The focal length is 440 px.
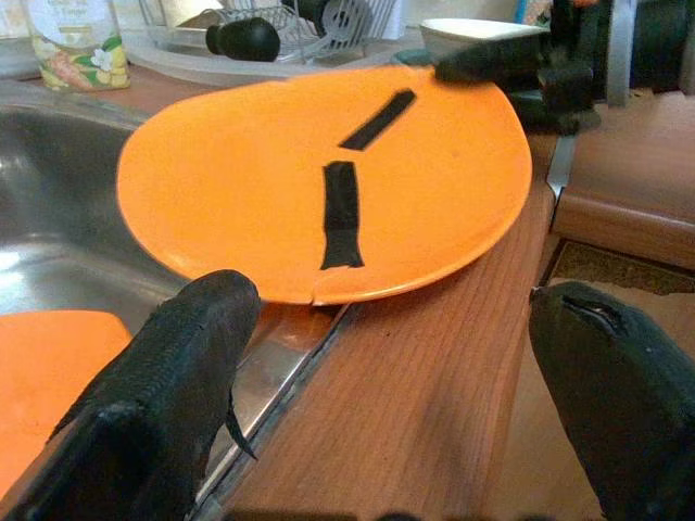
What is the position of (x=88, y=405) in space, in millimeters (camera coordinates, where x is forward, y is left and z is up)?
(57, 34, -18)

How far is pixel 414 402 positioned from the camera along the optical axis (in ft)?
0.478

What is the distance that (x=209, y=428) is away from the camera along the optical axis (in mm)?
75

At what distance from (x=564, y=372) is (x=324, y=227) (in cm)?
14.1

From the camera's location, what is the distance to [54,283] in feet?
1.335

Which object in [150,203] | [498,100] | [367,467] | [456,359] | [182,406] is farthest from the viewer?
[498,100]

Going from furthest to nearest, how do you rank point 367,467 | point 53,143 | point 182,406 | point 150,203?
point 53,143 > point 150,203 > point 367,467 > point 182,406

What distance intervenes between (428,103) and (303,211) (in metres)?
0.125

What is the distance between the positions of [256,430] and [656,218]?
0.288m

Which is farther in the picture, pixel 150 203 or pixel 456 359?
pixel 150 203

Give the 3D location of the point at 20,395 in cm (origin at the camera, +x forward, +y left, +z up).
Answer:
(24.8, 19.0, -7.5)

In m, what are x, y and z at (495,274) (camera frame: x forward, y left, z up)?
(0.209, -0.068, -0.005)

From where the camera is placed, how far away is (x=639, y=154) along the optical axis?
36.8 cm

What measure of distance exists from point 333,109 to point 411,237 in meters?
0.138

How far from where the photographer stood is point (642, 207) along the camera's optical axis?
0.955 feet

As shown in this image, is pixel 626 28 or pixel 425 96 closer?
pixel 626 28

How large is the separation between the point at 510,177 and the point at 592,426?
15.6 cm

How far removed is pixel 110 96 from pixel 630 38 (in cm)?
42.5

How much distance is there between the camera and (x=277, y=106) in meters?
0.298

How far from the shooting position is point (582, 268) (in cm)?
33.3

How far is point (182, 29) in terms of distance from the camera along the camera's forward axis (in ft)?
1.645

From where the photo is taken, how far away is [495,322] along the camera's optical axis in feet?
0.596

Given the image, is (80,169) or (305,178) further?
(80,169)
